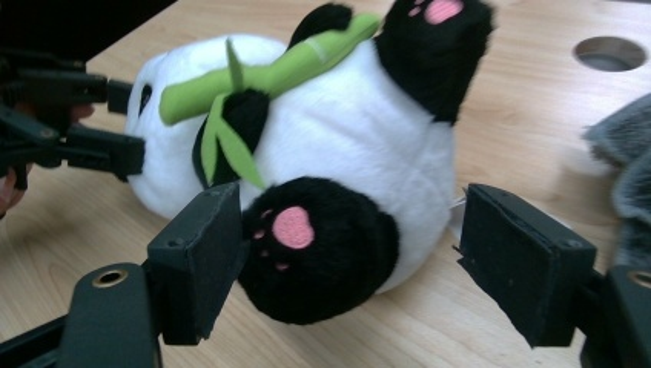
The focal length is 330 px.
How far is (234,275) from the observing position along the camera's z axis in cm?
9.2

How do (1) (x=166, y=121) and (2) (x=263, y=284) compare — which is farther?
(1) (x=166, y=121)

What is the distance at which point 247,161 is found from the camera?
0.150 meters

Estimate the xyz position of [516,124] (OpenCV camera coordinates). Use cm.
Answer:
(14.5, -4.4, 25.1)

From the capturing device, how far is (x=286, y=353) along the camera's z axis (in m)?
0.187

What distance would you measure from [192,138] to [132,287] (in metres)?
0.143

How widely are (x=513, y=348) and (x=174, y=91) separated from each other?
0.214 metres

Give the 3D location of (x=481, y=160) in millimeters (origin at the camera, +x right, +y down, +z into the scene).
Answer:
(112, -17, 239)

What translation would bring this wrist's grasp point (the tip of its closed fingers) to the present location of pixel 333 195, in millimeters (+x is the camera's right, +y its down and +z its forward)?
(-5, -2, 19)

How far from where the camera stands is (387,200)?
5.80 inches

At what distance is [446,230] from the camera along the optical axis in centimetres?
21.3

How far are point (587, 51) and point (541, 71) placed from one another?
5.2 centimetres

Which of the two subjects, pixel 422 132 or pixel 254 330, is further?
pixel 254 330

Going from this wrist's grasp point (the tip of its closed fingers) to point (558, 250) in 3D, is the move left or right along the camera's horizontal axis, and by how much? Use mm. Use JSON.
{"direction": "right", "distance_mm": 37}

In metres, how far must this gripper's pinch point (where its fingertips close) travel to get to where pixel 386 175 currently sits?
0.041

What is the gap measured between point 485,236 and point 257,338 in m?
0.157

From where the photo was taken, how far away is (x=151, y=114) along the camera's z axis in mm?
198

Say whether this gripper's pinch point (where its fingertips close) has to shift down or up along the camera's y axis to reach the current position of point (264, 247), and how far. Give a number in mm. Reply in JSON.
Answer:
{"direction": "down", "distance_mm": 19}

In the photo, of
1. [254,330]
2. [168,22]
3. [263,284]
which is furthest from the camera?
[168,22]

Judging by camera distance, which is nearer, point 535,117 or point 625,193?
point 625,193

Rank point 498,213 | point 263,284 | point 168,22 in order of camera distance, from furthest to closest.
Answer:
point 168,22 → point 263,284 → point 498,213

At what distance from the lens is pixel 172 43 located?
0.432m

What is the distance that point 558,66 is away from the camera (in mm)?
280

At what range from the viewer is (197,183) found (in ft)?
0.648

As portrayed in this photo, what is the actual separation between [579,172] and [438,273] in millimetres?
120

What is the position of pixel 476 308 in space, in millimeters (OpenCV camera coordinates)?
(84, 69, 183)

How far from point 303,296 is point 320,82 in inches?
3.76
